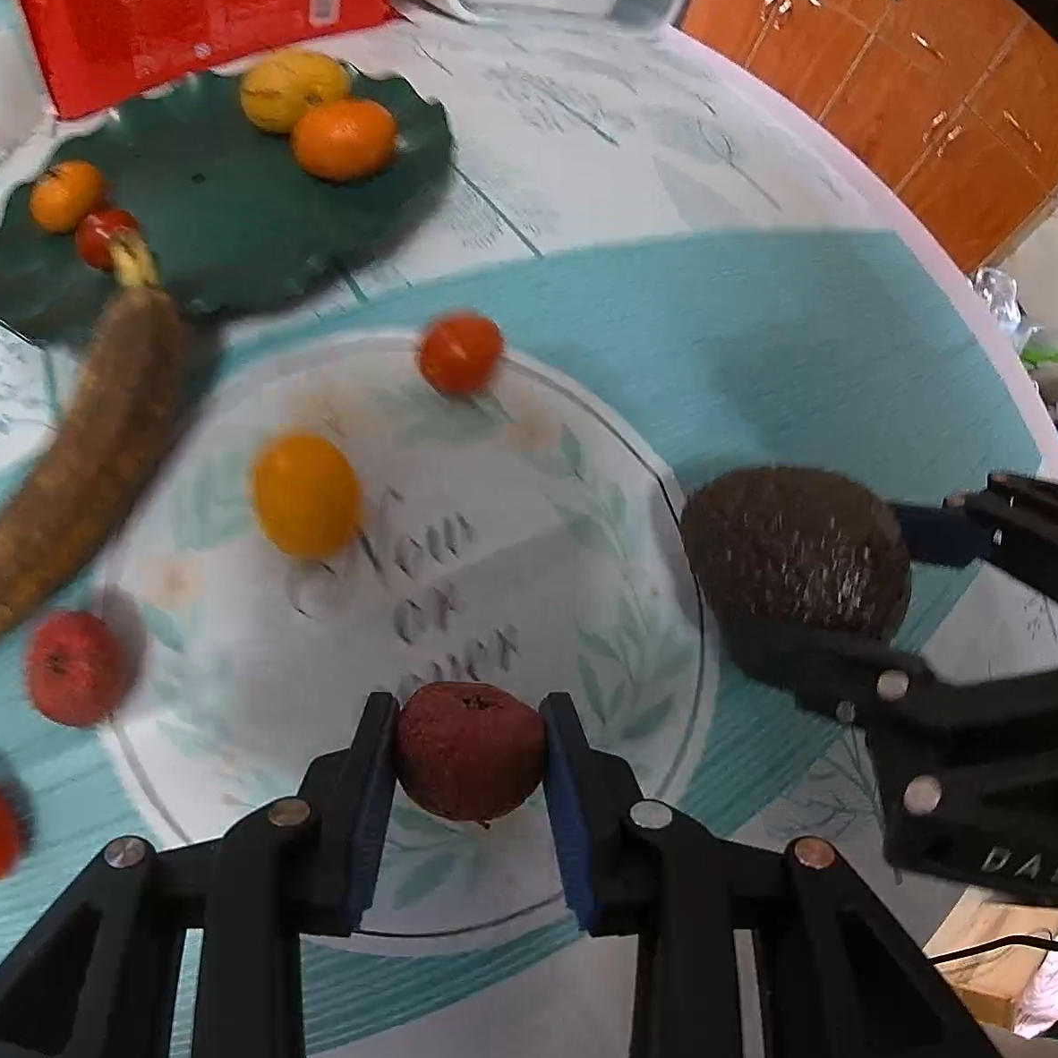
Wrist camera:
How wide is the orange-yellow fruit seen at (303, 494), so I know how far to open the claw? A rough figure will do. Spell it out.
thirty millimetres

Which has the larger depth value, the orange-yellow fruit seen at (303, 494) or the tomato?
the tomato

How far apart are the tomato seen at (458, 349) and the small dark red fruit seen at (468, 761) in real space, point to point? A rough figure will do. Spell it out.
one hundred twenty-three millimetres

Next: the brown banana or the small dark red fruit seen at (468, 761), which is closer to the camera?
the small dark red fruit

